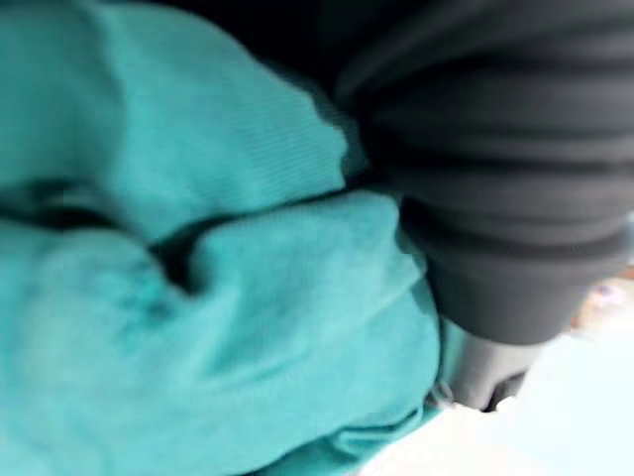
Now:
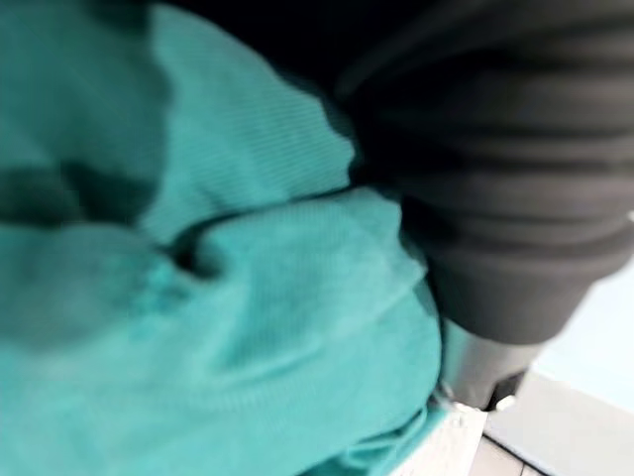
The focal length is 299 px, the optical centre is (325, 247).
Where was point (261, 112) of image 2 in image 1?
moved
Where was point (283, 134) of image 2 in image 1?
moved
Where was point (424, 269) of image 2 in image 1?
on the gripper
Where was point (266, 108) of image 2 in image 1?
moved
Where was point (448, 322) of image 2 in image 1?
on the gripper
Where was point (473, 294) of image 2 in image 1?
on the gripper
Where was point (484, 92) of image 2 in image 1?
on the gripper
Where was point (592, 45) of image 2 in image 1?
on the gripper
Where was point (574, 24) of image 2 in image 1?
on the gripper
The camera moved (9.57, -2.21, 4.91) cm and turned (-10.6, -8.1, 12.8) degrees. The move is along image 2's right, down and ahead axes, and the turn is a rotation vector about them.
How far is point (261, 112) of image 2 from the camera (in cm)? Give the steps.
Match in image 1: it moved, so can't triangulate
Estimated depth ≈ 6.6 cm
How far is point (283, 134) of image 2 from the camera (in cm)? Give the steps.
Match in image 1: it moved, so can't triangulate
Estimated depth ≈ 6.9 cm
